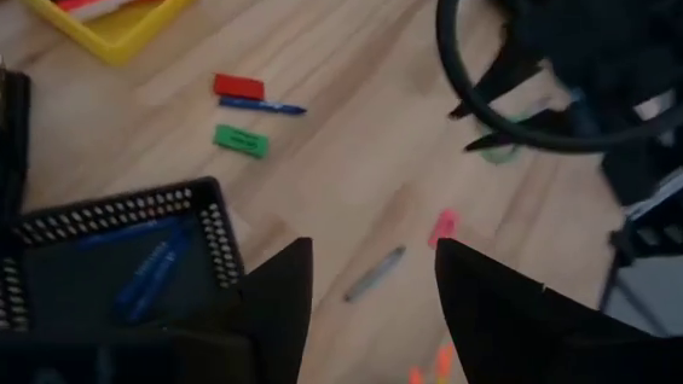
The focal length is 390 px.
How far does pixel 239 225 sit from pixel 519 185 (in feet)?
1.260

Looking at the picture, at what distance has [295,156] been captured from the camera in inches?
15.81

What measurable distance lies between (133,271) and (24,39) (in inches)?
8.32

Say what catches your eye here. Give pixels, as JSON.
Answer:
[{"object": "black mesh bin", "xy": [197, 205]}]

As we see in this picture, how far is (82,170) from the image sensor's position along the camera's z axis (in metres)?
0.315

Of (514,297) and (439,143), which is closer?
(514,297)

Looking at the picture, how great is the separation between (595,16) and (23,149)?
386mm

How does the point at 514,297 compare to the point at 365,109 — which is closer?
the point at 514,297

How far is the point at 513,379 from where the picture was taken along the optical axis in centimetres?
6.8

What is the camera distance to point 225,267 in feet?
1.045

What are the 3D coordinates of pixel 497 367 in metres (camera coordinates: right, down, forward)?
(0.029, 0.033, 0.073)

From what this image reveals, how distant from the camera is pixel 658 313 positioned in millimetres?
1964

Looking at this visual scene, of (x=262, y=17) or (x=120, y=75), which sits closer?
(x=120, y=75)

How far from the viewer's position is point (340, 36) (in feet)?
1.520

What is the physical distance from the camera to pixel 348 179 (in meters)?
0.422

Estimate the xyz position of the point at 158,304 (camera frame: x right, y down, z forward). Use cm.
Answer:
(-14.6, 9.0, 31.3)

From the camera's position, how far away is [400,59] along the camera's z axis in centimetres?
49.7

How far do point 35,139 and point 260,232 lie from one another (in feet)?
0.634
